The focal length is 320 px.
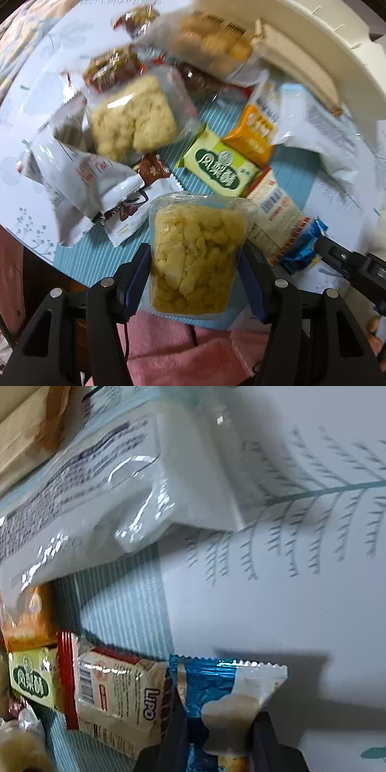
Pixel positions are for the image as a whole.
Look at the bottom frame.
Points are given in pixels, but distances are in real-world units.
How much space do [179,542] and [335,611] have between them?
7.3cm

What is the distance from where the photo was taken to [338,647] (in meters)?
0.112

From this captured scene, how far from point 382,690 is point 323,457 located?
0.311ft

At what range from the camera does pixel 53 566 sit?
4.85 inches

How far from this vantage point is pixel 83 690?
0.161 metres

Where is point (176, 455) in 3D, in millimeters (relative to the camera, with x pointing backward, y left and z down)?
(-101, 6, -42)

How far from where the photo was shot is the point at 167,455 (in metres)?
0.101

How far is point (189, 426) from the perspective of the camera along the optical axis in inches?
4.18

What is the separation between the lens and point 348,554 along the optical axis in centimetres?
10.8

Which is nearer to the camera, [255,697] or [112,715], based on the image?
[255,697]

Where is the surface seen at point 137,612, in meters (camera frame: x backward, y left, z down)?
(-0.155, 0.027, 0.016)

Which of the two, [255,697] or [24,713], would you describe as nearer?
[255,697]

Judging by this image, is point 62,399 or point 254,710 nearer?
point 254,710

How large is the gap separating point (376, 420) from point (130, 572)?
0.131m

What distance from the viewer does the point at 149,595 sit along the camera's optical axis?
151mm

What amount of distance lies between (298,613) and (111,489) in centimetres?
8.5

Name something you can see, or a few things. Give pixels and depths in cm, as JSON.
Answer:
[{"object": "red-edged Lipo biscuit pack", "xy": [116, 696], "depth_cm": 14.9}, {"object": "large white bag", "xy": [116, 491], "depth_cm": 10.8}, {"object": "blue-and-white snack packet", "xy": [224, 713], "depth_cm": 10.7}]

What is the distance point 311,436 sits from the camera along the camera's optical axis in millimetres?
111
